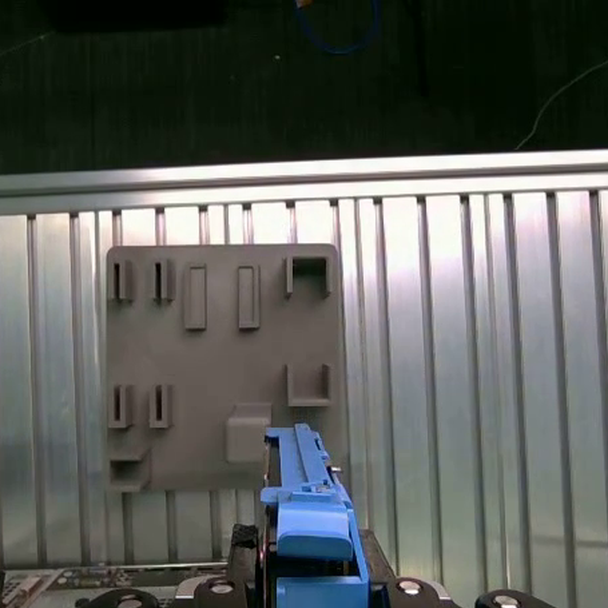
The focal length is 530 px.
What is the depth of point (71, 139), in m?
1.31
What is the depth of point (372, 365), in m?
0.48
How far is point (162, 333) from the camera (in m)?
0.47
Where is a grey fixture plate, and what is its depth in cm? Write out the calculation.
Location: (225, 334)
Opposite edges: (222, 246), (228, 487)
Size in pixels = √((228 - 222)² + (487 - 246)²) = 241 px
Actual size ≈ 21.3 cm
Distance = focal length · actual size / size in pixels = 530 · 21.3 / 241 = 46.8 cm
